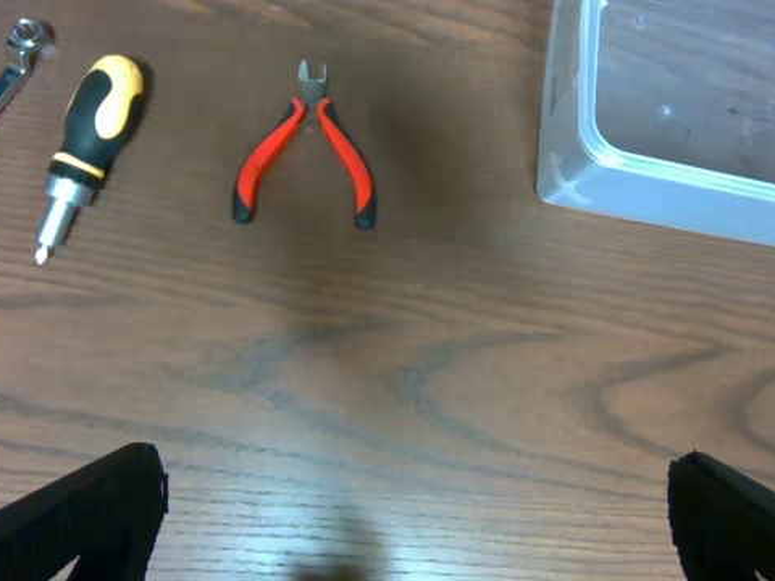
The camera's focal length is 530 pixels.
Q1. Which ways, and how much each, should the gripper shift so its fingertips land on the pliers?
A1. left 92 millimetres, then up 7 millimetres, then forward 234 millimetres

Q2. In the gripper's camera frame: up or down to point at the yellow-handled screwdriver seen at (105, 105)?
A2. up

Q3. What movement along the gripper's own three axes takes its tips to the wrench?
A3. left 221 millimetres, then up 72 millimetres, then forward 257 millimetres

Q4. what's the side-to-side gap from the fingers to the yellow-handled screwdriver
A4. left 167 millimetres

